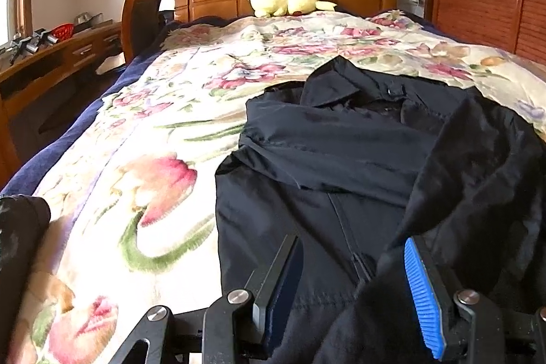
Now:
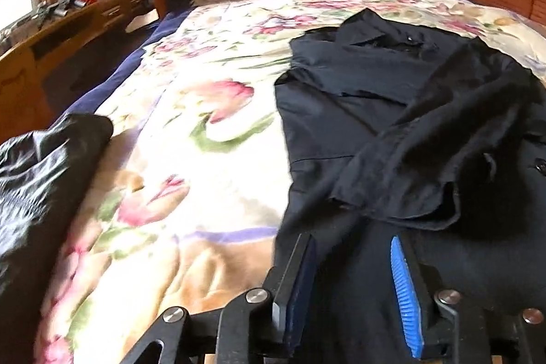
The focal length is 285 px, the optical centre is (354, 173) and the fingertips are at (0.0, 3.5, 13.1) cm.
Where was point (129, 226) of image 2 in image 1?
out of view
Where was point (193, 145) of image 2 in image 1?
[121, 257]
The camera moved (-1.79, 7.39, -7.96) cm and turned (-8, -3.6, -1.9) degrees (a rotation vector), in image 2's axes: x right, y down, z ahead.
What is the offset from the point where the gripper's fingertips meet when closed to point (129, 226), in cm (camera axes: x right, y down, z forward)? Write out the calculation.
Same point in image 1: out of view, so can't triangulate
Estimated depth ≈ 19.1 cm
Right of the camera ≈ -20.0 cm
Down from the camera ≈ 4.7 cm
Offset = (right, down, depth) - fingertips = (-20.0, 4.7, 19.1) - (0.0, 3.5, 13.1) = (-20.0, 1.2, 6.0) cm
Would the fingertips close on that exact spot? no
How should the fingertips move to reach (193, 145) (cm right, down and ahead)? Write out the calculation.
Same point in image 1: (121, 257)
Lens distortion: too large to triangulate
Estimated depth ≈ 28.7 cm
Right of the camera ≈ -18.4 cm
Down from the camera ≈ -3.3 cm
Offset = (right, down, depth) - fingertips = (-18.4, -3.3, 28.7) - (0.0, 3.5, 13.1) = (-18.4, -6.8, 15.6) cm
Would the fingertips close on that exact spot? no
